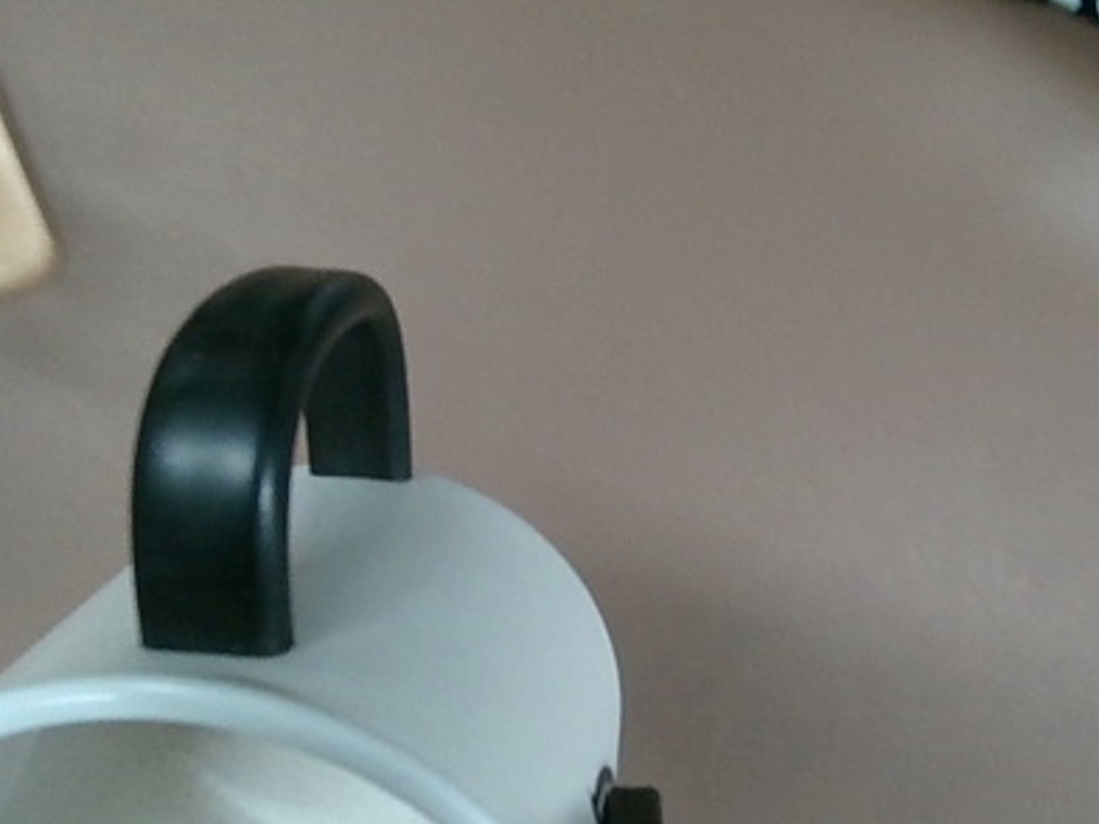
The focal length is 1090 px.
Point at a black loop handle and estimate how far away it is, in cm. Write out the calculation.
Position in the image: (287, 346)
Opposite edges: (271, 270), (271, 654)
Size in the image = 654 - 270 = 384 px
True size ~ 4.2 cm
Depth = focal length * true size / size in the image = 1090 * 4.2 / 384 = 11.9 cm
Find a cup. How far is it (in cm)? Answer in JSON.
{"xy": [332, 716], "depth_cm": 10.6}
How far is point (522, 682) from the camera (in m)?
0.13
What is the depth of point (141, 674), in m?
0.11
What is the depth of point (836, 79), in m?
0.49
